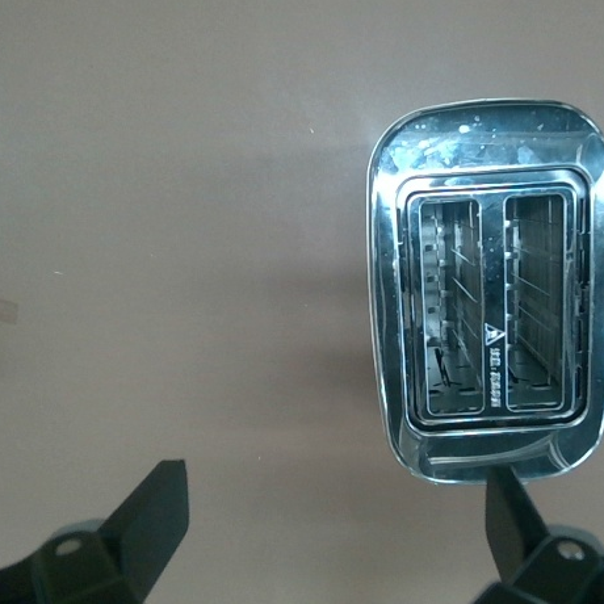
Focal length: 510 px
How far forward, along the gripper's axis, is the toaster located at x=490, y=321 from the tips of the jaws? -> The toaster located at x=490, y=321 lies ahead of the gripper tips, along the gripper axis, by 6.5 inches.
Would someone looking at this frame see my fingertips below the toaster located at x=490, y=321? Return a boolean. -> True.
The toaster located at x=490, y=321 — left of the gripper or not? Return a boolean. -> False
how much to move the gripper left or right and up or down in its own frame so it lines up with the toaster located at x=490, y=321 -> The alignment correction needed for the toaster located at x=490, y=321 in the gripper's frame is 3.4 inches right and 0.9 inches up.
